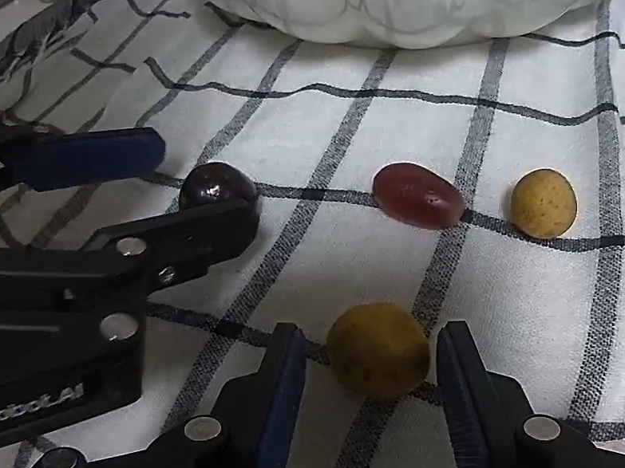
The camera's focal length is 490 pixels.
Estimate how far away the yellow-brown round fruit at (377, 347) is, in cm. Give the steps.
Physical span ≈ 2.6 cm
Edges: (377, 302), (377, 398)
Span in the image = 398 - 302 = 96 px
Depth = focal length · physical span / span in the image = 490 · 2.6 / 96 = 13.3 cm
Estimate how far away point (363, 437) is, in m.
0.123
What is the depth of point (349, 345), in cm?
12.4
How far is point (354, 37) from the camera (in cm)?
21.3
